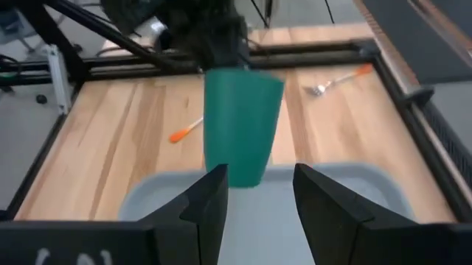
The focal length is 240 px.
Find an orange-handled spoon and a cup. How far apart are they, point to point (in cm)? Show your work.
Orange-handled spoon: at (179, 135), depth ≈ 48.7 cm
Cup: at (243, 92), depth ≈ 19.2 cm
Gap across the image ≈ 13.0 cm
Depth gap = 48.7 − 19.2 = 29.5 cm
Distance = √(gap across the image² + depth gap²) = √(13.0² + 29.5²) = 32.2 cm
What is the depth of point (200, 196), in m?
0.072
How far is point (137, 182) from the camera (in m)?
0.430
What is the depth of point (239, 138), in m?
0.203
